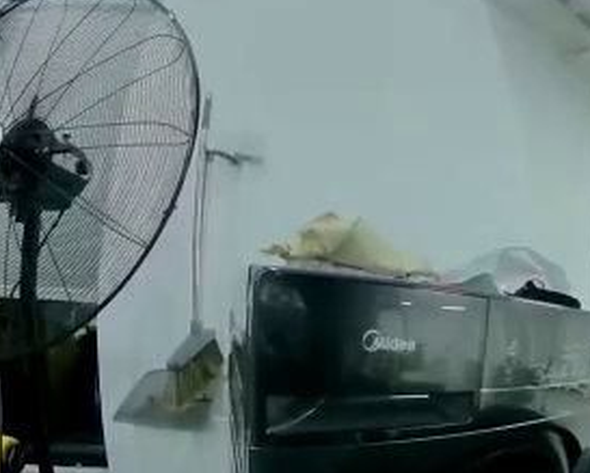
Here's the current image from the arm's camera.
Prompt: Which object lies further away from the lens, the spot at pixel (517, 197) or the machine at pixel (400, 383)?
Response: the spot at pixel (517, 197)

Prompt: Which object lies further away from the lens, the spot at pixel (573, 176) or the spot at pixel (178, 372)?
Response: the spot at pixel (573, 176)

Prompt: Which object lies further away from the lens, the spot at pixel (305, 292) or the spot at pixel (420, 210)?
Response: the spot at pixel (420, 210)

